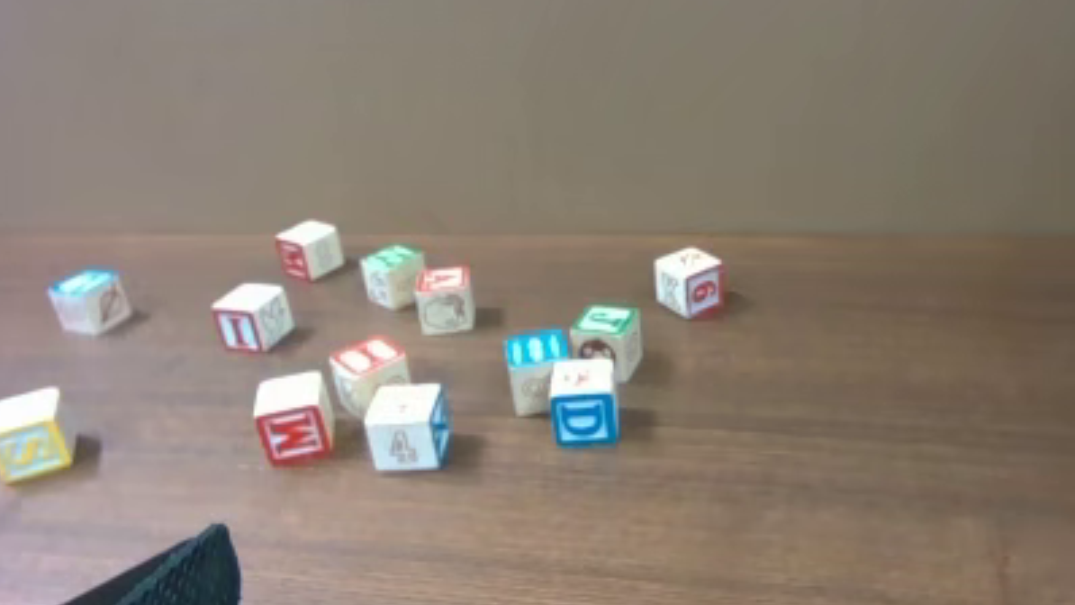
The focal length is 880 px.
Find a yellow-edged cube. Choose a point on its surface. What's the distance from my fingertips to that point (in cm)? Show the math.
Where the fingertips would meet: pixel (660, 583), depth ~ 9.5 cm
Yellow-edged cube: pixel (31, 441), depth ~ 42.0 cm
Forward = object depth - fingertip depth = 42.0 - 9.5 = 32.5 cm
Right of the fingertips ~ -30.5 cm
Down from the fingertips ~ 5.2 cm
Total distance = sqrt(forward**2 + right**2 + down**2) = sqrt(32.5**2 + (-30.5)**2 + 5.2**2) = 44.9 cm
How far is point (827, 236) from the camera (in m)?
0.623
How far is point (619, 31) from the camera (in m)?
0.586
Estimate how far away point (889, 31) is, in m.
0.560
